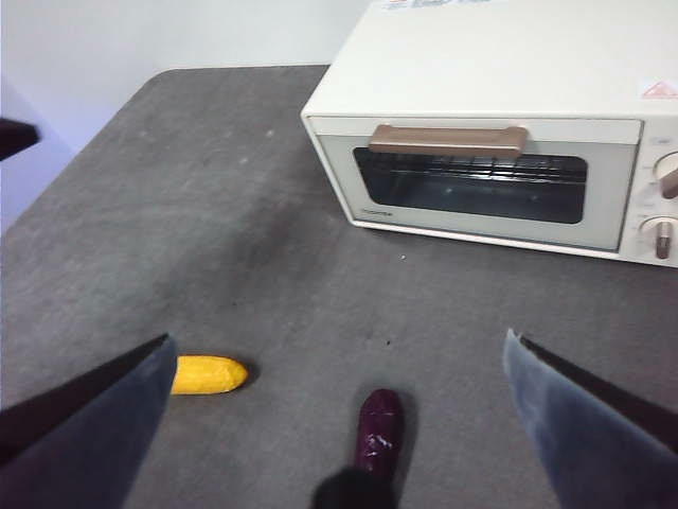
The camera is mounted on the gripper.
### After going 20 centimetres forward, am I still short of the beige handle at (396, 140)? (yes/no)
yes

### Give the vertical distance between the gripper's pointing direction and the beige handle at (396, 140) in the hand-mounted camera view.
About 1.3 centimetres up.

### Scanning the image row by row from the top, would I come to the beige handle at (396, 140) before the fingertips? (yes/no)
Yes.

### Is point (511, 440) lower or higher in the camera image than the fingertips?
In the camera image, point (511, 440) appears lower than the fingertips.

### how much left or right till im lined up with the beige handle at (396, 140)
Estimate: 4.4 centimetres to the right.

